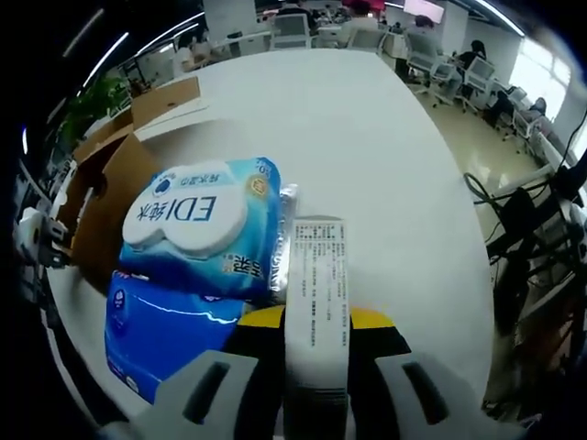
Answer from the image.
[request] Which one is more distant from the lens: the spot at pixel (x=437, y=236) or the spot at pixel (x=426, y=323)?
[reply] The spot at pixel (x=437, y=236)
[request] is the spot at pixel (x=412, y=172) further away than 5 inches from cam
[reply] Yes
[request] If I drew a straight line from the spot at pixel (x=431, y=80) to the spot at pixel (x=287, y=76), how long would it be?
[reply] About 101.6 inches
